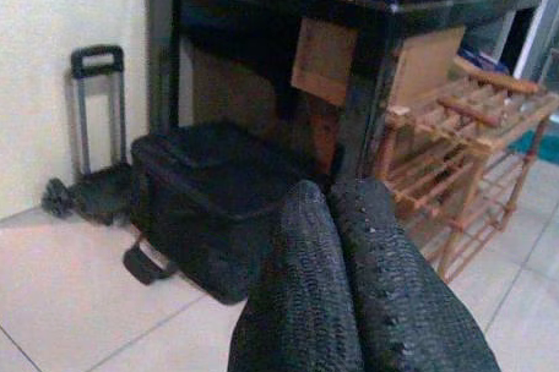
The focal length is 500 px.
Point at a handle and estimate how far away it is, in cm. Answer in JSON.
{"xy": [81, 70], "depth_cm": 119.3}
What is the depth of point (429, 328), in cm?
6.1
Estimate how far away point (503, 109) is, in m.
1.163
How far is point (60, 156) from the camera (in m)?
1.262
